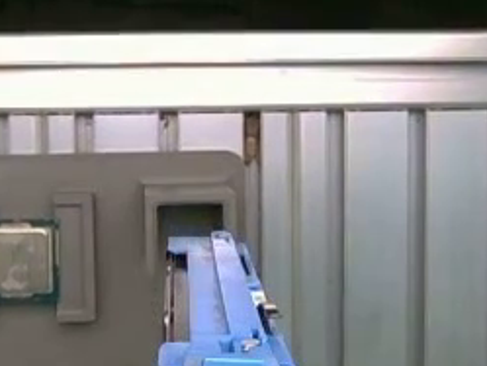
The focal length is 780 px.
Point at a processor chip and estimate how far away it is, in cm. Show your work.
Pixel: (14, 249)
Edges: (17, 222), (17, 298)
Size in pixels = 298 - 222 = 76 px
True size ~ 3.5 cm
Depth = focal length * true size / size in pixels = 780 * 3.5 / 76 = 35.9 cm
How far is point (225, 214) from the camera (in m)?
0.347
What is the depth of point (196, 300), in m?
0.183
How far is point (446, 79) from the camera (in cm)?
37.4
